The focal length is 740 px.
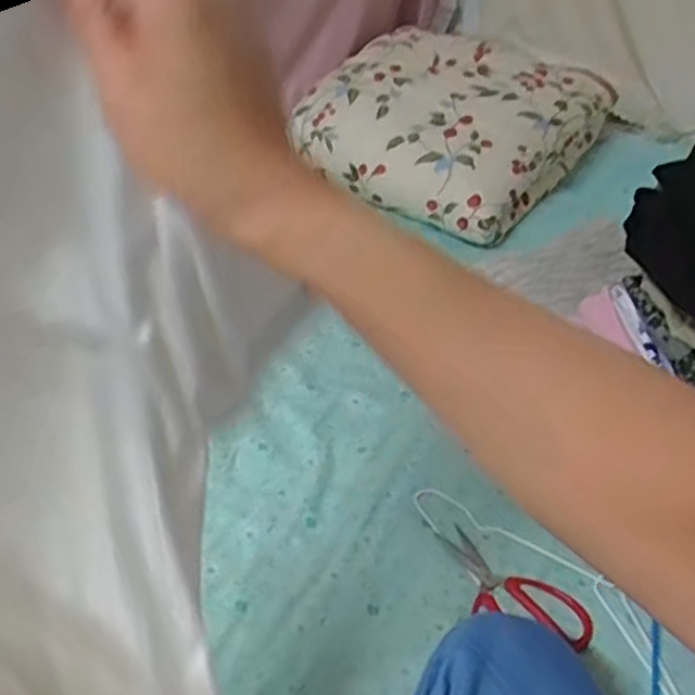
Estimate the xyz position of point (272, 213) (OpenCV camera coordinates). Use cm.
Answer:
(-2.8, -4.9, 27.2)

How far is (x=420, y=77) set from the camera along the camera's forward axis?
4.543 feet

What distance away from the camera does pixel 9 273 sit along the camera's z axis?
1.060 ft

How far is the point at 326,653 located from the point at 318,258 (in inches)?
19.08

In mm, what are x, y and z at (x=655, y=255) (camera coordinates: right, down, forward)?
(296, -88, 716)

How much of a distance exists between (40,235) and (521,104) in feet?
3.968

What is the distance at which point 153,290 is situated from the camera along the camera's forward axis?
1.121ft

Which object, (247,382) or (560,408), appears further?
(247,382)

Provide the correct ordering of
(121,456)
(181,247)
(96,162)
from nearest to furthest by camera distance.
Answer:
(96,162)
(181,247)
(121,456)

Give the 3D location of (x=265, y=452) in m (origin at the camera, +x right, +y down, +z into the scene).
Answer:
(-0.094, 0.120, 0.851)

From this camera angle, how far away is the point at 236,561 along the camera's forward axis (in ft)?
2.393

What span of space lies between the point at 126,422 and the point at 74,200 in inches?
4.39

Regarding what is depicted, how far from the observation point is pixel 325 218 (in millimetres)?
269

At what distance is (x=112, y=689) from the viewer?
429 millimetres

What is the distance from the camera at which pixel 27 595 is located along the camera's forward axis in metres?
0.409

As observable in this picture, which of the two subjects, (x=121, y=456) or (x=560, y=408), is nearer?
(x=560, y=408)

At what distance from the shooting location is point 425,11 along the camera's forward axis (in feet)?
5.816

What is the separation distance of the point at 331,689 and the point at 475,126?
3.228 ft

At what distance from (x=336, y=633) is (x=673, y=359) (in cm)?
43.5

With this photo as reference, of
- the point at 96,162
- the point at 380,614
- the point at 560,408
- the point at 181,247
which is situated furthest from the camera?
the point at 380,614

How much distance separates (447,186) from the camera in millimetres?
1237

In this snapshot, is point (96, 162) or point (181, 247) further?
point (181, 247)

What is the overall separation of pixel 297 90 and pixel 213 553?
3.385ft
